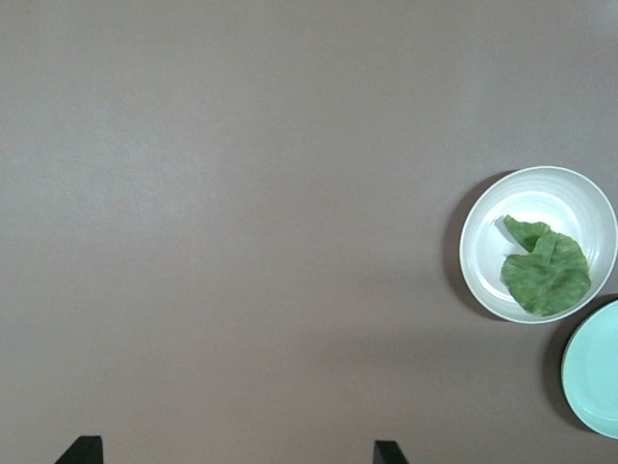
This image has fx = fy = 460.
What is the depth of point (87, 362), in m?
0.625
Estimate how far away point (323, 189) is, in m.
0.587
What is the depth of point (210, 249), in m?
0.600
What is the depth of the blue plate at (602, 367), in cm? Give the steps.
Actual span ≈ 17.2 cm
Edges: (602, 308), (602, 433)
Span in the image = 433 − 308 = 125 px
Depth = focal length × actual span / span in the image = 460 × 17.2 / 125 = 63.3 cm
